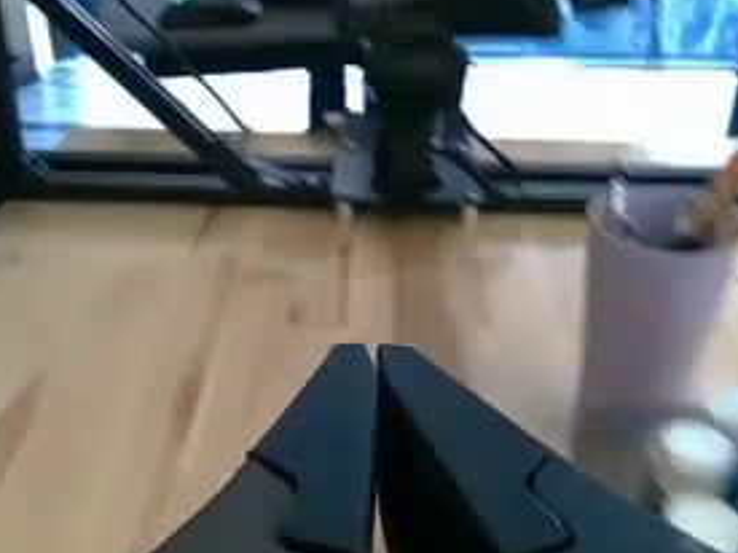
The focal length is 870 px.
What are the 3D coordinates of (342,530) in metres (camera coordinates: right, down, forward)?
(-0.002, 0.018, 0.062)

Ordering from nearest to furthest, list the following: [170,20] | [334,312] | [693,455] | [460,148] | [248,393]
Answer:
[693,455] < [248,393] < [334,312] < [460,148] < [170,20]

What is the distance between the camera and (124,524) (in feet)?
1.466

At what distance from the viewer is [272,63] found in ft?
3.365

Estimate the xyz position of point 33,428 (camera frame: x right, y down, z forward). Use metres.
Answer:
(-0.198, 0.089, 0.506)

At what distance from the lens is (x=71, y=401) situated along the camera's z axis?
529mm

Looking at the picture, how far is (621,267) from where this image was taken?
0.454 meters

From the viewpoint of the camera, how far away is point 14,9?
2.249 feet

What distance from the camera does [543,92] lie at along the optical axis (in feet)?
10.785

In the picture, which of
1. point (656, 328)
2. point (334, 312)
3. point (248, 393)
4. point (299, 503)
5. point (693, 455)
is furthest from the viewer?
point (334, 312)

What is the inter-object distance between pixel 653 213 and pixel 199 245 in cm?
35.9

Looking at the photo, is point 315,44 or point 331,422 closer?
point 331,422

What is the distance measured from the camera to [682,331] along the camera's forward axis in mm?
468

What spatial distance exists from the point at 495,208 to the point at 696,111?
2626 mm

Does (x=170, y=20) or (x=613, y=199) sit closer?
(x=613, y=199)

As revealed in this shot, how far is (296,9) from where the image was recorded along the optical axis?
1.075 metres

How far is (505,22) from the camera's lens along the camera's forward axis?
0.459m

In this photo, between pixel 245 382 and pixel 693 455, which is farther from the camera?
pixel 245 382

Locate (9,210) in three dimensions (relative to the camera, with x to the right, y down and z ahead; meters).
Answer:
(-0.316, -0.058, 0.742)

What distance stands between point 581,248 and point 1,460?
459 millimetres

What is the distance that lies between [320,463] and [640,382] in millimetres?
445

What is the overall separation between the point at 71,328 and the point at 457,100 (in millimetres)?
358

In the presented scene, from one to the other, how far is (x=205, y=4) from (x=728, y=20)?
2.844 meters
